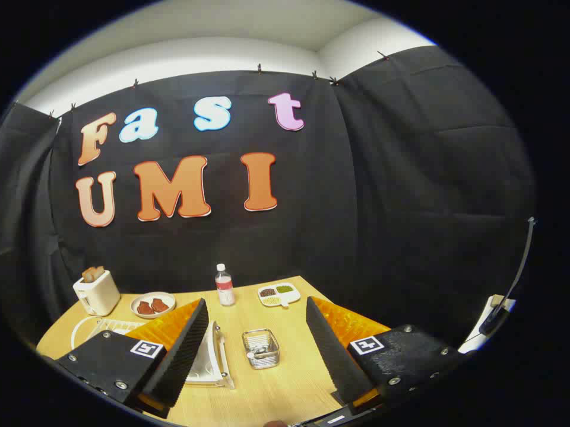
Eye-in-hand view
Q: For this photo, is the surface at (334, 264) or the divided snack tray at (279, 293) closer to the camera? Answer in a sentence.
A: The divided snack tray at (279, 293) is in front.
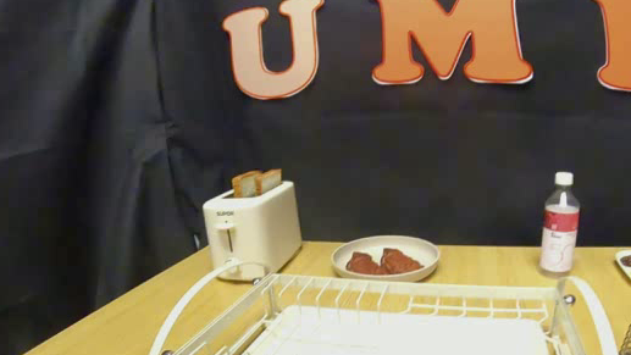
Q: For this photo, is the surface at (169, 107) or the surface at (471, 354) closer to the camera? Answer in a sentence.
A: The surface at (471, 354) is in front.
